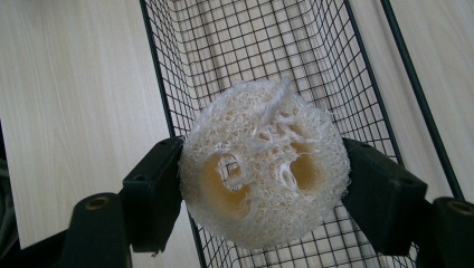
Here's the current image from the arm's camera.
**Question:** how far and which way, in camera directions (left/right, up/down, forward/back), is the loofah sponge located at (x=264, y=162) from the basket located at (x=226, y=41)? [millimetres]
**Answer:** 19 right / 108 down / 190 back

**Question:** Given a 30 millimetres finger opening, is the loofah sponge too wide?
**Answer:** yep

